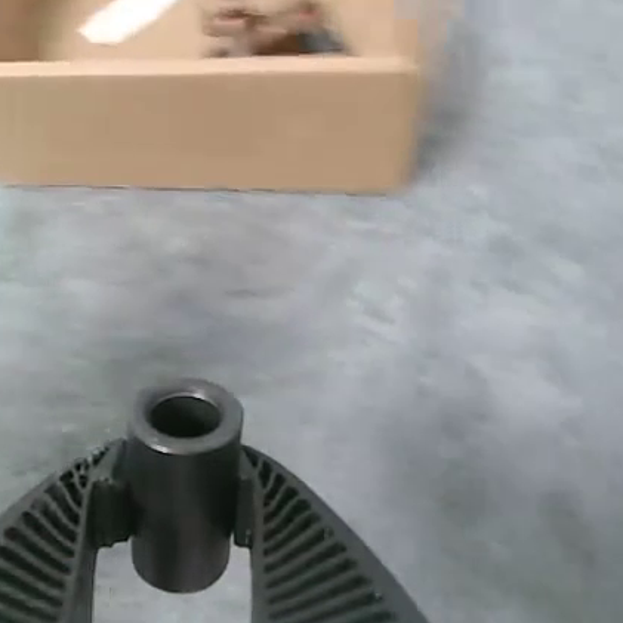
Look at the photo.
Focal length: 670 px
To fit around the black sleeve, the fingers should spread 2.3 cm.
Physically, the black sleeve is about 4.1 cm in length.
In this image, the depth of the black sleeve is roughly 11.2 cm.
